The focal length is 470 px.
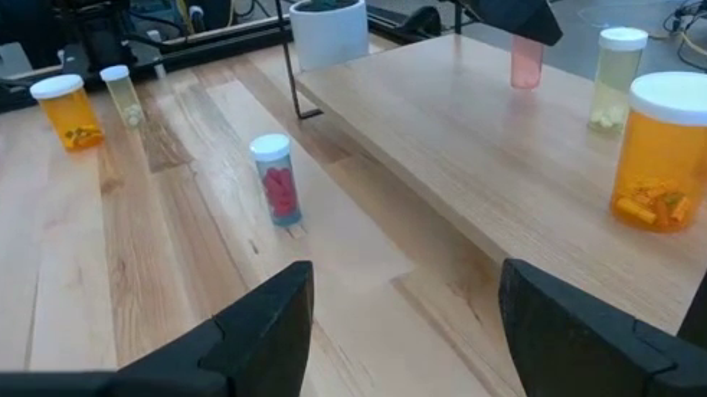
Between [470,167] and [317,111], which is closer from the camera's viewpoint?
[470,167]

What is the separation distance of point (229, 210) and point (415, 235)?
146mm

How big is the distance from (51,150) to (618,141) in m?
0.526

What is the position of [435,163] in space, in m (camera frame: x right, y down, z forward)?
(0.053, -0.023, 0.299)

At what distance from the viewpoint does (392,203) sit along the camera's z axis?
0.349 metres

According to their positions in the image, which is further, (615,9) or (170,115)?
(615,9)

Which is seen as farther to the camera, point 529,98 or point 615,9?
point 615,9

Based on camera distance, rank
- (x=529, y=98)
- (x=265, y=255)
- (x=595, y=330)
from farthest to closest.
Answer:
(x=529, y=98), (x=265, y=255), (x=595, y=330)

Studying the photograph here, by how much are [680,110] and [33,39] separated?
3.595ft

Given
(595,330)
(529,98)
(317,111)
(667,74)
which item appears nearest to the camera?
(595,330)

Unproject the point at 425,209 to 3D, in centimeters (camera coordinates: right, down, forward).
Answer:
(5.2, 0.8, 33.8)

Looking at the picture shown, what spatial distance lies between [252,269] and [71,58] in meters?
0.541

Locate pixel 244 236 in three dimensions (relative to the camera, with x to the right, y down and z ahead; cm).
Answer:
(-7.8, 2.7, 33.4)

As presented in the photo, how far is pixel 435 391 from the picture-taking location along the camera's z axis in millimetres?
219

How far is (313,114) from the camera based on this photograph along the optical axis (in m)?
0.492

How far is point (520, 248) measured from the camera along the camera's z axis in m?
0.227

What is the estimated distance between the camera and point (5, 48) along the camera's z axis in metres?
0.914

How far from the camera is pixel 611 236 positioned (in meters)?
0.225

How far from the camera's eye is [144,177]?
1.376ft

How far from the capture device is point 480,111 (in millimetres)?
352

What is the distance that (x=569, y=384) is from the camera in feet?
0.245

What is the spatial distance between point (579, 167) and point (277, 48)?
548mm

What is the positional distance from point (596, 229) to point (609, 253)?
18 millimetres
